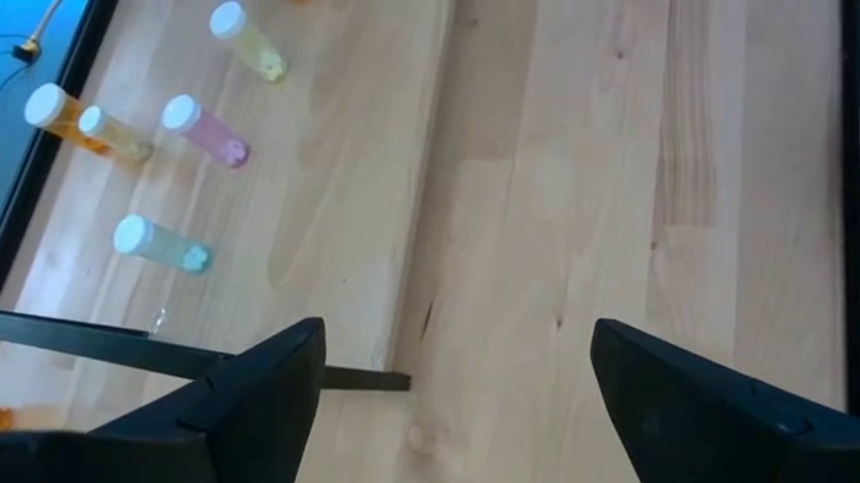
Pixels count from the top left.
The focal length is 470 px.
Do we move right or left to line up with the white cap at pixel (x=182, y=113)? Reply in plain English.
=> For alignment with the white cap at pixel (x=182, y=113), the direction of travel is left.
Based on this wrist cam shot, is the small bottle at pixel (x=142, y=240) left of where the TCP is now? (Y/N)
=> Y
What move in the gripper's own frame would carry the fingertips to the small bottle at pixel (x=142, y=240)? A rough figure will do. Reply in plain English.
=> In the end effector's own frame, reaching the small bottle at pixel (x=142, y=240) takes a move of 18 cm left, 3 cm down and 19 cm forward.
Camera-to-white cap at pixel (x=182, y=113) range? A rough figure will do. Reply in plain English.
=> From where the picture was taken, the white cap at pixel (x=182, y=113) is about 32 cm away.
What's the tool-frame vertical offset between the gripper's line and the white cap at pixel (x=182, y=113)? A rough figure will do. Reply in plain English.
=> The vertical component of the white cap at pixel (x=182, y=113)'s offset from the gripper axis, in the wrist image, is 4 cm up.
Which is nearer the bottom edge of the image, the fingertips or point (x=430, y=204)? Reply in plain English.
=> The fingertips are closer to the bottom edge than point (x=430, y=204).
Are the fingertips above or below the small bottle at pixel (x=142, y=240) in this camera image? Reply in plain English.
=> The fingertips appear below the small bottle at pixel (x=142, y=240) in the camera image.
